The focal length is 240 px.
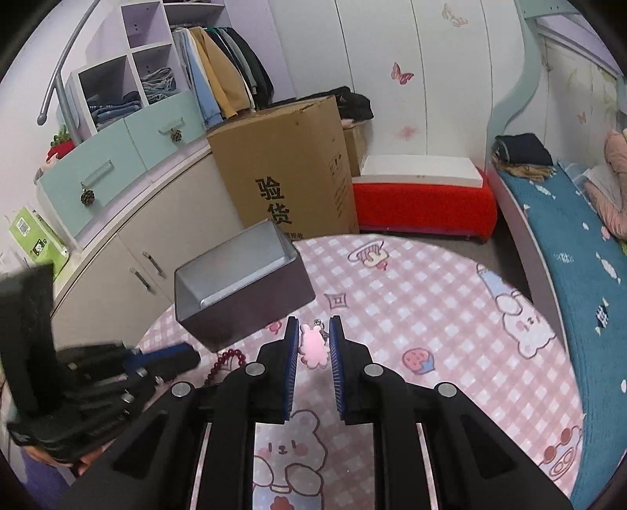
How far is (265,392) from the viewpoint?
2.83 inches

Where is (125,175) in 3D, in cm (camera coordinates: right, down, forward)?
(-66.1, -30.4, 61.4)

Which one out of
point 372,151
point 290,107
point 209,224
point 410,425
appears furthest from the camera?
point 372,151

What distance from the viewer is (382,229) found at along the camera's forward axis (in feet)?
4.334

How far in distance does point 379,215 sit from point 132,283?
1165 mm

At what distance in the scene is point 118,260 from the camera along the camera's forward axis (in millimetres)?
561

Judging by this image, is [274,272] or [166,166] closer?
[274,272]

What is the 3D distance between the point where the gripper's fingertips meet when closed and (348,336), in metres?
0.119

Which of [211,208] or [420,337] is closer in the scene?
[420,337]

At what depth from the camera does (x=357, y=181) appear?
117.5 centimetres

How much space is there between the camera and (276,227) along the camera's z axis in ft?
0.977

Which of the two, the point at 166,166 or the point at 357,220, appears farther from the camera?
the point at 357,220

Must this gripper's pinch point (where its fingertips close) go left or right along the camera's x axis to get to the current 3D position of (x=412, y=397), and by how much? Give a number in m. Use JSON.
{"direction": "right", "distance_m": 0.032}

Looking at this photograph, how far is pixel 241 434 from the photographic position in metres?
0.050

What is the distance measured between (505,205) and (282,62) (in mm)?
1394

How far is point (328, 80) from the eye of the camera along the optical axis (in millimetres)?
1090

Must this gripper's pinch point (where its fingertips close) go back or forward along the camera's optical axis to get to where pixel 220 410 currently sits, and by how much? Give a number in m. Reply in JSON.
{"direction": "back", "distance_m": 0.072}

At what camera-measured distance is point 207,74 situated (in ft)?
2.417

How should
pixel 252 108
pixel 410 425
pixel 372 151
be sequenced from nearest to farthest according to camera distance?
pixel 410 425
pixel 252 108
pixel 372 151

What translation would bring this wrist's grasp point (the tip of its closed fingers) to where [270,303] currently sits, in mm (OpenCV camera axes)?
(-47, 5, 120)

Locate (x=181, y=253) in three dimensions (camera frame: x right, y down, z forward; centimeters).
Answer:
(-49.2, -3.7, 80.1)

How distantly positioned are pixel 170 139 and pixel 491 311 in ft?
3.581

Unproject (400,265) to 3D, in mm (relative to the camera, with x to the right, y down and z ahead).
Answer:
(105, 3, 285)

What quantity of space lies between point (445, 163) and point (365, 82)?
63.1 cm

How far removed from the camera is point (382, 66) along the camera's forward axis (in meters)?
0.945

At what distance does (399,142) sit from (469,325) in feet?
4.414

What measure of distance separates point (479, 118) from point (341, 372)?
151.5 centimetres
